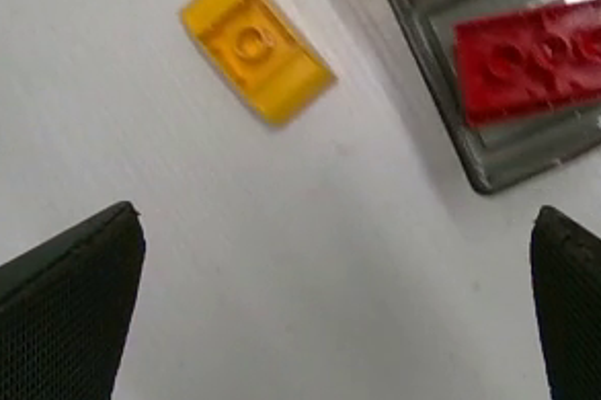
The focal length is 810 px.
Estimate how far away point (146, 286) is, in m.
0.342
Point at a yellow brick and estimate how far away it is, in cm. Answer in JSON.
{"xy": [232, 19], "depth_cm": 31.9}
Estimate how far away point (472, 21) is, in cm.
27.9
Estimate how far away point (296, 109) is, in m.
0.327
